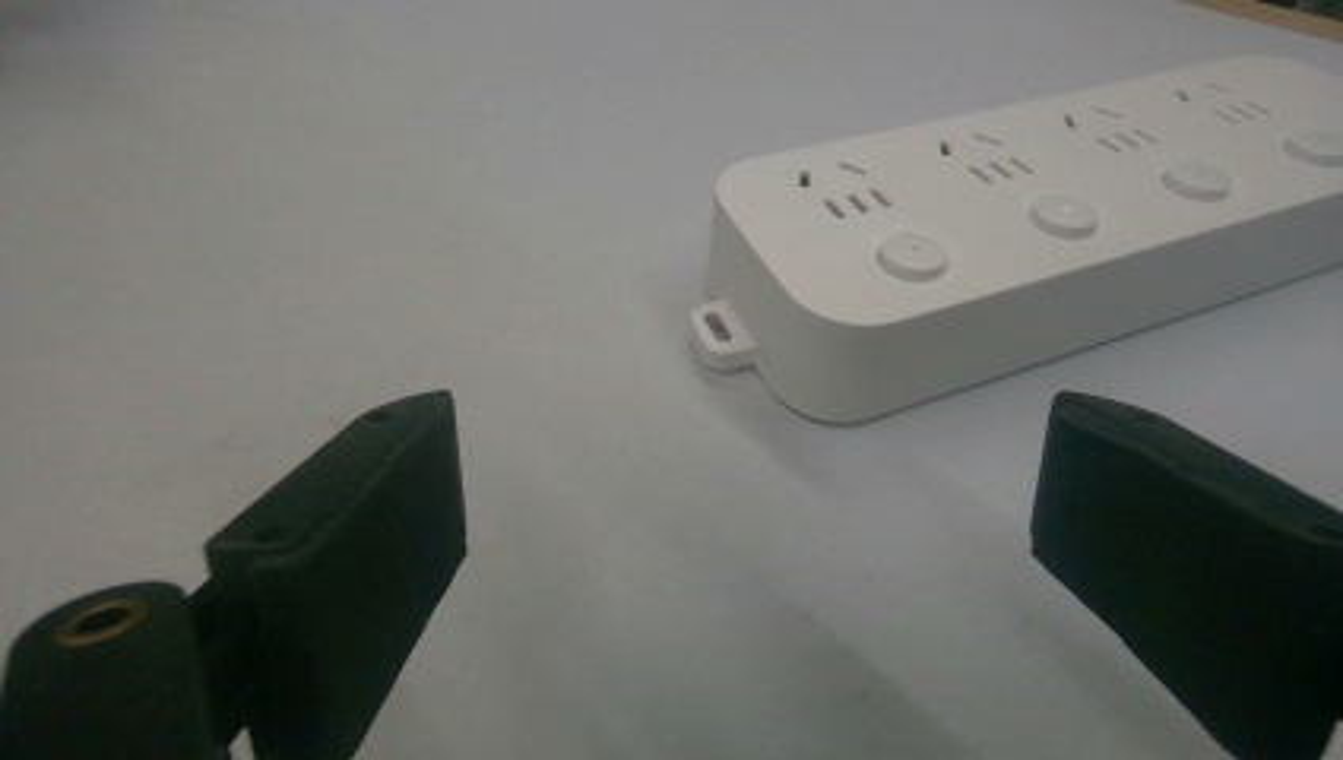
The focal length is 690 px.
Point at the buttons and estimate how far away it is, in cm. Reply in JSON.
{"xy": [916, 258], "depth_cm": 14.6}
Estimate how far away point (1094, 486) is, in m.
0.08
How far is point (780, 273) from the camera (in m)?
0.14
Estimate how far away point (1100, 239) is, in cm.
15.5
